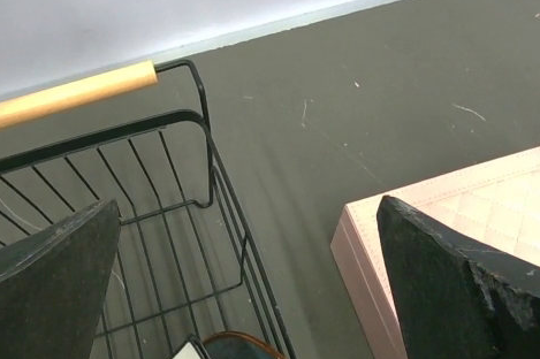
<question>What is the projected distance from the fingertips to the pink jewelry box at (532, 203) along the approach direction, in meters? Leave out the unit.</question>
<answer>0.121</answer>
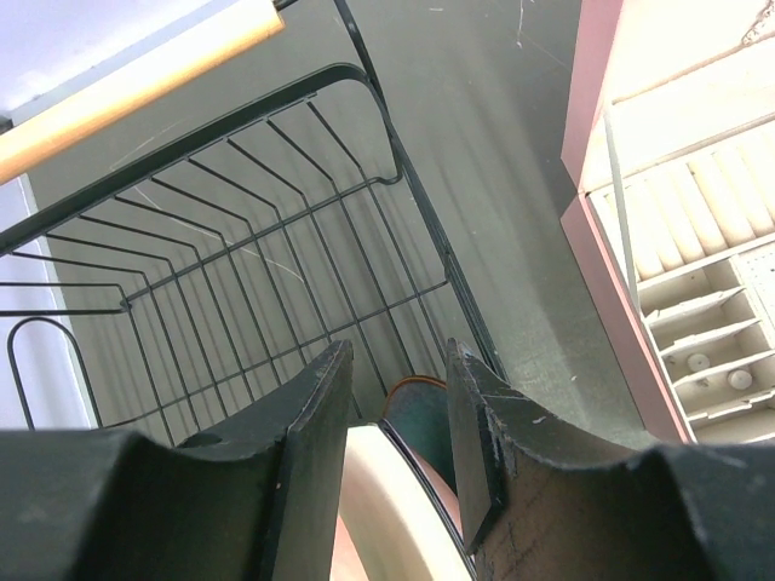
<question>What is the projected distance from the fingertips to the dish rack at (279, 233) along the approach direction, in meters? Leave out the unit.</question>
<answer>0.217</answer>
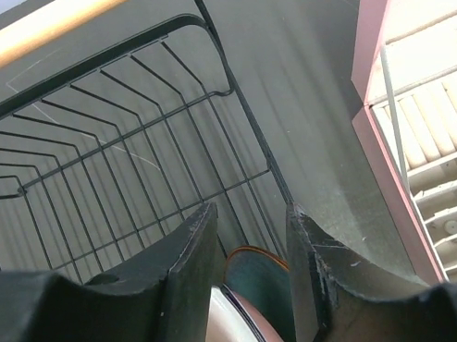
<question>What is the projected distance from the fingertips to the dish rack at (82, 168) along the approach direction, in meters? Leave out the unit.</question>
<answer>0.179</answer>
